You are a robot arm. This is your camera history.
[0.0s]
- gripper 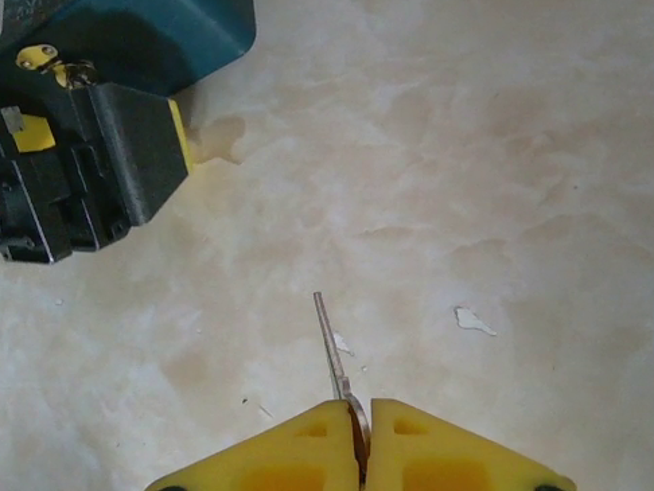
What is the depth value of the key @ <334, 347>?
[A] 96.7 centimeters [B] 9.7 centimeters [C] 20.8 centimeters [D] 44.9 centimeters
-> C
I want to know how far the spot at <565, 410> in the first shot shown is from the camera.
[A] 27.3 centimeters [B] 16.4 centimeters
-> B
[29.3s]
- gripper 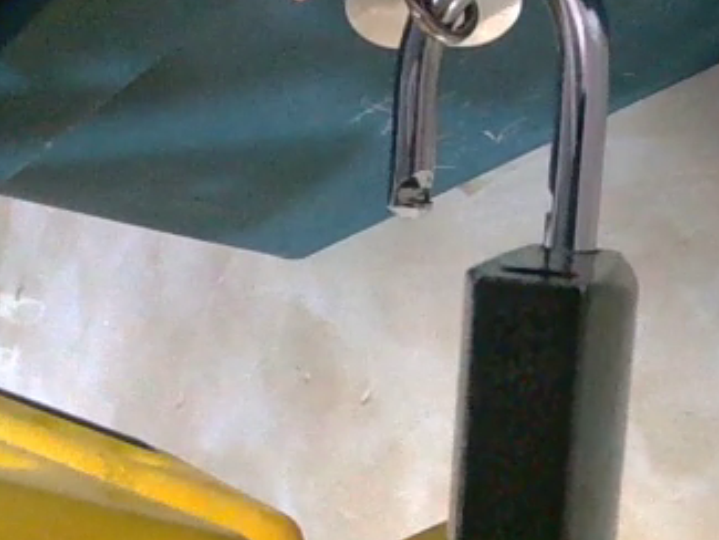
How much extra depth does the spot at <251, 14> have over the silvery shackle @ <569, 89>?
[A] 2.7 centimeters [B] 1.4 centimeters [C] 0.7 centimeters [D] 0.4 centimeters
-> A
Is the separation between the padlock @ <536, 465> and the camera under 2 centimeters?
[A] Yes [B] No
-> B
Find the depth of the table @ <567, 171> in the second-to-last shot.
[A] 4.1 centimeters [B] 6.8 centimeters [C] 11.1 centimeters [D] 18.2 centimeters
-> D
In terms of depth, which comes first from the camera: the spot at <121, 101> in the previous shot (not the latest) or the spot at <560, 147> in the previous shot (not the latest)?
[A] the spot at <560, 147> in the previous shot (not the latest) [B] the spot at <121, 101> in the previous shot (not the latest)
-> A
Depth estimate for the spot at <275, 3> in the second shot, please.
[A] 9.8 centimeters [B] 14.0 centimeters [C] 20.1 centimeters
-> A
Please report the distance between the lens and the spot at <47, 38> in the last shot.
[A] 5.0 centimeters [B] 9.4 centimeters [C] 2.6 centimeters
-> B
